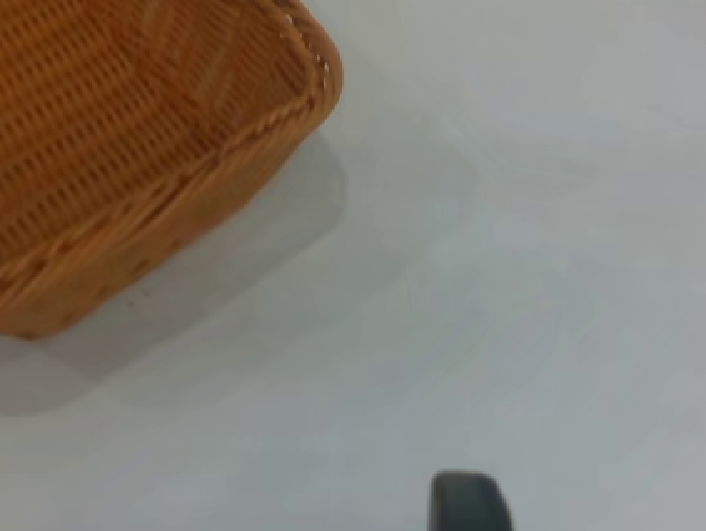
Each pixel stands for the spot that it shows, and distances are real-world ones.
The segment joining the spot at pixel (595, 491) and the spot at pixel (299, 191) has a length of 18.7 cm.
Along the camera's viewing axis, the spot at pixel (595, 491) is 42.7 cm out.
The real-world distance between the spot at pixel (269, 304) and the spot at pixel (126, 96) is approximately 12.4 cm.
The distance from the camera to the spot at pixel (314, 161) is 48.8 cm.
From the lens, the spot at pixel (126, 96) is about 48.0 cm away.
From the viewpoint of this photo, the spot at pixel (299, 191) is 47.9 cm away.
